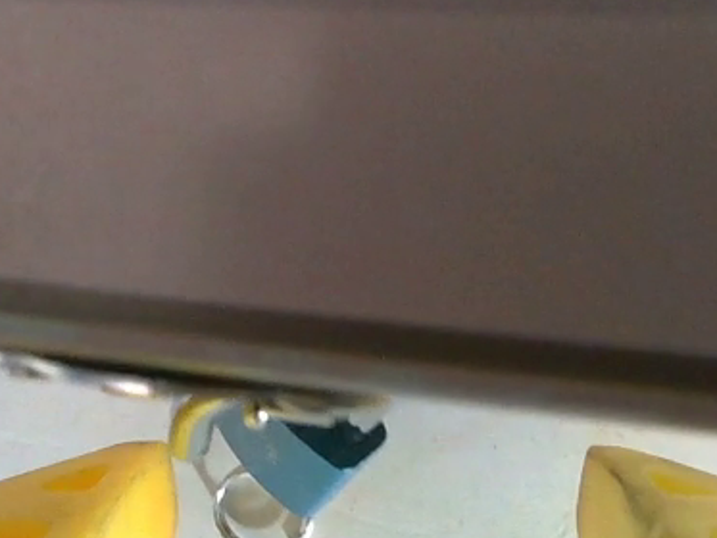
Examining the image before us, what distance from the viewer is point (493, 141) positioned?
0.029m

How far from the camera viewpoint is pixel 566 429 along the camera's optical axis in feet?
0.371

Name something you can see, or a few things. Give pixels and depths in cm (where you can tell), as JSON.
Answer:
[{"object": "silver ring", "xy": [256, 519]}, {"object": "tiny blue padlock", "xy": [306, 454], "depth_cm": 8.5}]

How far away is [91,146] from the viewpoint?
0.104 feet

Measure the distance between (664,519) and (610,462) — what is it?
1.3cm

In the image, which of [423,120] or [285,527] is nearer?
[423,120]

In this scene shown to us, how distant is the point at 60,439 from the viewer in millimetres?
126

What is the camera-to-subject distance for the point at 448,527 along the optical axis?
0.384 ft

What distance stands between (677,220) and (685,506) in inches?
2.27

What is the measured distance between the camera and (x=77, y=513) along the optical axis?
75mm

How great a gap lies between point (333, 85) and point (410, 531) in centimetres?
10.0

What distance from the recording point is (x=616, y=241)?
0.028 m

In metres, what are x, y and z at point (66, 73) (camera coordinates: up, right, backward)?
(0.008, -0.012, -0.032)

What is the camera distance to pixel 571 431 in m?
0.113

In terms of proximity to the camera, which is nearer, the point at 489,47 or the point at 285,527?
the point at 489,47

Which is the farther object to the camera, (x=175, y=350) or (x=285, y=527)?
(x=285, y=527)

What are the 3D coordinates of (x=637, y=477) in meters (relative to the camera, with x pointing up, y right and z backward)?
(-0.022, 0.030, -0.082)
